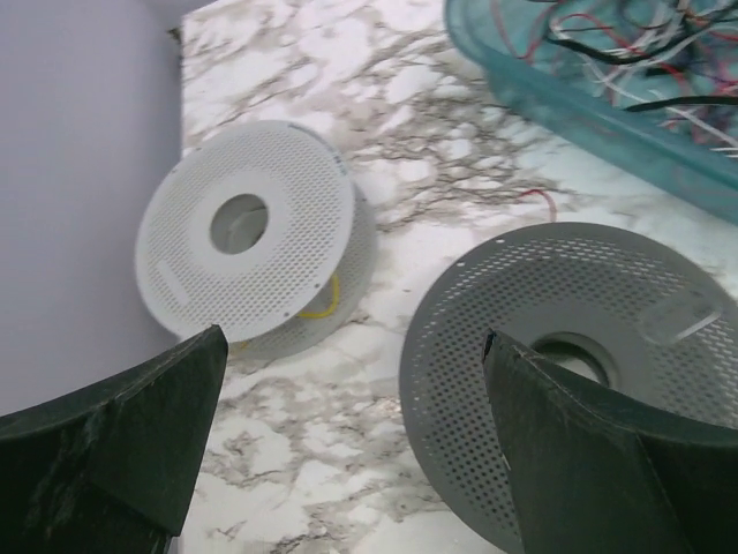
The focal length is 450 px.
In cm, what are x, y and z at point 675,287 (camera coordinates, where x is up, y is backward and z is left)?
(-0.3, -25.6, -17.3)

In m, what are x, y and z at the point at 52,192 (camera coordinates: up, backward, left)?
(0.076, -0.376, 0.269)

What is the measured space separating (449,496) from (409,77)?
0.382m

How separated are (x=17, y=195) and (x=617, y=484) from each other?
1.403ft

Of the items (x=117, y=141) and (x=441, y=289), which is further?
(x=117, y=141)

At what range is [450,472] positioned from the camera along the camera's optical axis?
260 millimetres

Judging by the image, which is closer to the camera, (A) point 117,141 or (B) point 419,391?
(B) point 419,391

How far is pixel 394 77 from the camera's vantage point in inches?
18.02

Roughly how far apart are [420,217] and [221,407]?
0.239 meters

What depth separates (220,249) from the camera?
1.224ft

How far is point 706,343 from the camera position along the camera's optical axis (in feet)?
0.802

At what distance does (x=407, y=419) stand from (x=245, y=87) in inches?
16.86

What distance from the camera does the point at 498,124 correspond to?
406 mm

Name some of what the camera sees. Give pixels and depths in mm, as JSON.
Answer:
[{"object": "white spool", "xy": [248, 242], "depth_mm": 378}]

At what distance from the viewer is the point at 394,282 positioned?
383 millimetres

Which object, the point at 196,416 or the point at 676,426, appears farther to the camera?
the point at 196,416

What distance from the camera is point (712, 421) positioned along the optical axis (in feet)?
0.770

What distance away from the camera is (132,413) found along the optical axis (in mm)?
91
